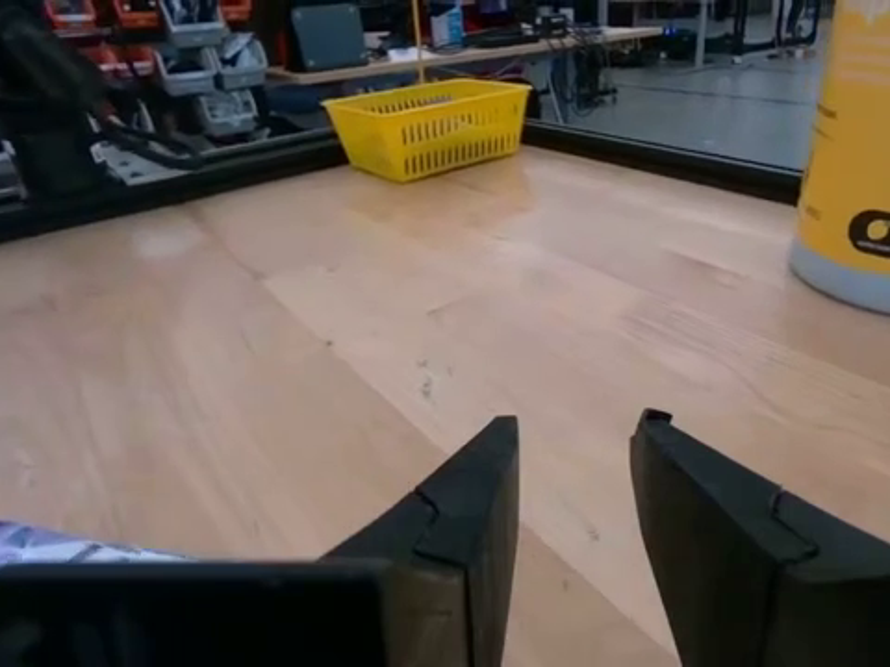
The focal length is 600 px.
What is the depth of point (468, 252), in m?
0.355
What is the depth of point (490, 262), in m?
0.339
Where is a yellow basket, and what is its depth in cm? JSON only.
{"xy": [419, 130], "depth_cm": 46.8}
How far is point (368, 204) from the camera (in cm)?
44.3
